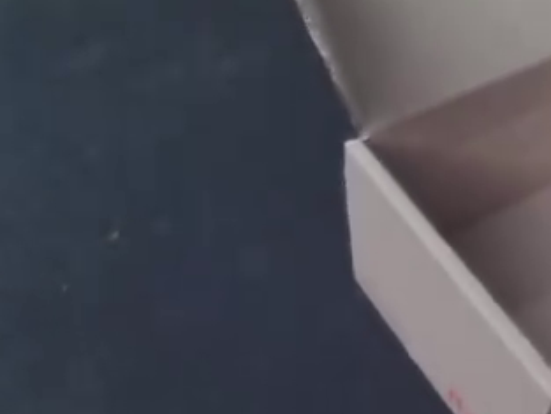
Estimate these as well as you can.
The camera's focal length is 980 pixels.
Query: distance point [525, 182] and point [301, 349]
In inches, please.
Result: 5.1 inches
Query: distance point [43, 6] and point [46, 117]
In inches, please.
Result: 4.2 inches
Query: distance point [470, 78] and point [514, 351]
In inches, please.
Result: 4.8 inches
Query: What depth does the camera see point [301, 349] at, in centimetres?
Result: 40.7 centimetres
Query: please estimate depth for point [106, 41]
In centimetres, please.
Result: 54.9 centimetres
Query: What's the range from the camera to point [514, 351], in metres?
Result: 0.292 metres
